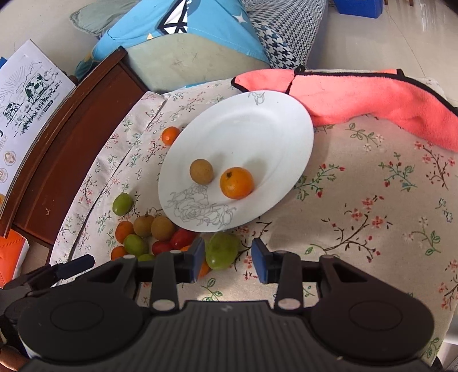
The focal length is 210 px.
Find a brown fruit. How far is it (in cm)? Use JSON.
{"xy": [201, 171], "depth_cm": 23.1}
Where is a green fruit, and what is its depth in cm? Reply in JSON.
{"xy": [222, 249], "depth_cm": 17.4}
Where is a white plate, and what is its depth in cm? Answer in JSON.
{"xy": [257, 128], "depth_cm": 24.9}
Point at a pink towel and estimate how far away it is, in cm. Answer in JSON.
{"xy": [357, 94], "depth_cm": 17.1}
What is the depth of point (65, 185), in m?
0.35
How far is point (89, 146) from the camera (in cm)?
38.7
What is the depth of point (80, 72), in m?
0.50
